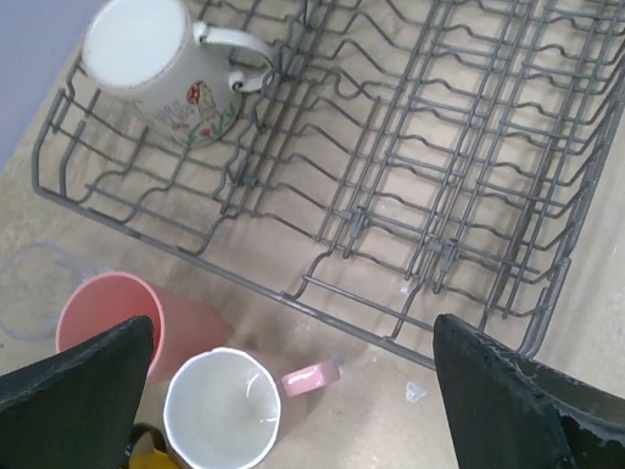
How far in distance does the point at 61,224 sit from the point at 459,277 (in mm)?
419

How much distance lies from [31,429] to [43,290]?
48.2 centimetres

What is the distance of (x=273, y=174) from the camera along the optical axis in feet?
1.528

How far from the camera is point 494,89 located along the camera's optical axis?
1.413ft

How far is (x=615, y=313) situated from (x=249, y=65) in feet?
1.352

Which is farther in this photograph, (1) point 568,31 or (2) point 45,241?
(2) point 45,241

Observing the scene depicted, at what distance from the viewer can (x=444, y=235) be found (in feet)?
1.348

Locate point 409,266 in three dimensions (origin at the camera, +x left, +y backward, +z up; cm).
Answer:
(-8.4, -40.6, -2.7)

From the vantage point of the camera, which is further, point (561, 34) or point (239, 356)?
point (561, 34)

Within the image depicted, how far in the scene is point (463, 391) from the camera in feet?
0.387

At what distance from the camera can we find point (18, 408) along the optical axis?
0.266 feet

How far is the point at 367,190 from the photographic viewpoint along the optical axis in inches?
17.12

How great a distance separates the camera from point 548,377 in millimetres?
92

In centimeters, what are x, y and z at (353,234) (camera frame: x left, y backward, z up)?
(-3.7, -42.0, 0.0)

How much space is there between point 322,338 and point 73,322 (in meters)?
0.200

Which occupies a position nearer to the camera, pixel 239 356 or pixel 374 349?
pixel 239 356

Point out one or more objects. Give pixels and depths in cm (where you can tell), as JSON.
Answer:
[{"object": "clear glass", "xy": [38, 288]}, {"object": "salmon tumbler", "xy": [105, 318]}, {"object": "cream floral mug", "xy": [160, 68], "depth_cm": 38.0}, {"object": "pink mug", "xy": [222, 409], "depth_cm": 38.6}]

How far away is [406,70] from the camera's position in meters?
0.453
